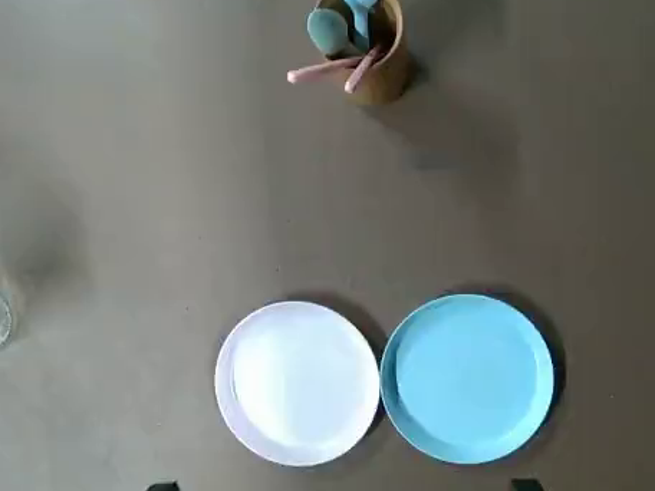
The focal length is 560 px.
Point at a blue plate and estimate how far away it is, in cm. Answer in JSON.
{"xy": [468, 378], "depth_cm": 60.3}
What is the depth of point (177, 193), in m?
0.62
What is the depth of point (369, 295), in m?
0.61
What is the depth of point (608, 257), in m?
0.58
